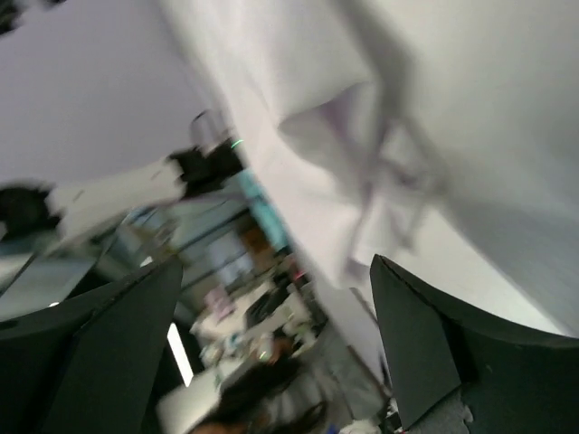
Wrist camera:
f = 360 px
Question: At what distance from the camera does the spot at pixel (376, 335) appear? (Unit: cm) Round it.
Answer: 49cm

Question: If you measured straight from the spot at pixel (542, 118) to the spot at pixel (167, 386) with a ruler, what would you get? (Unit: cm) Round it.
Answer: 443cm

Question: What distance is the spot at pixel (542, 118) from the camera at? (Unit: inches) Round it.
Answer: 4in

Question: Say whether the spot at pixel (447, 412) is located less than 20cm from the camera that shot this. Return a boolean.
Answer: True

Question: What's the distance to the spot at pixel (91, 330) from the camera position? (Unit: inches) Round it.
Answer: 3in

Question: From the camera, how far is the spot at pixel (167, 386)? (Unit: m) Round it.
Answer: 3.87m

